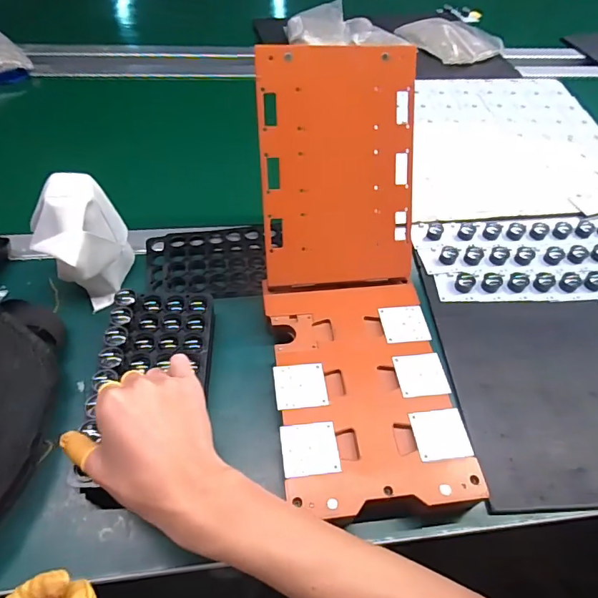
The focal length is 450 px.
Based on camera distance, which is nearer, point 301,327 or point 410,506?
point 410,506

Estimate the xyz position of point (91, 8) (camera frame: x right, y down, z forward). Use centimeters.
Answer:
(-60.6, -84.6, 130.8)

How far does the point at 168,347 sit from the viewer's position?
44.0 centimetres

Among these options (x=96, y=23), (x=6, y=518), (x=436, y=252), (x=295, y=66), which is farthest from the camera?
(x=96, y=23)

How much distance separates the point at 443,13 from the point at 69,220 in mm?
1028

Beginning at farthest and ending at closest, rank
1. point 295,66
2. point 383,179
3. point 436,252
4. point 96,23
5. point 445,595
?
1. point 96,23
2. point 436,252
3. point 383,179
4. point 295,66
5. point 445,595

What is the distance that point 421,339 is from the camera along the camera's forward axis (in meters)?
0.464

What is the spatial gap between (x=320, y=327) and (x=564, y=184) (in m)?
0.488

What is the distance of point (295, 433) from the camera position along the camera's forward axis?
395 millimetres

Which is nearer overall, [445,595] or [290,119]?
[445,595]

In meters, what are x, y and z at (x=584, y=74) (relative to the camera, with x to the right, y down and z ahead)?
(0.595, -0.469, 0.934)

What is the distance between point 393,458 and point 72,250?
0.356 m

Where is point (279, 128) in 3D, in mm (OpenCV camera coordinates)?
(-19, -168, 443)

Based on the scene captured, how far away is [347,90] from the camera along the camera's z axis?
17.45 inches

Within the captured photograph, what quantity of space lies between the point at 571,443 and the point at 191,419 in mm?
361

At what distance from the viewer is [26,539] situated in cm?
36.3

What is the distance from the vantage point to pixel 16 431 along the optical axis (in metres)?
0.390

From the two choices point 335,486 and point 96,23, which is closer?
point 335,486

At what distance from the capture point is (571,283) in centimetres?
54.8

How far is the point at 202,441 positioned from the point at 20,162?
0.802 metres

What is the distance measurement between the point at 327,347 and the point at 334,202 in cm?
15.1

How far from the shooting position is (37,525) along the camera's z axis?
36.9cm

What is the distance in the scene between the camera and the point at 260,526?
29.4 centimetres
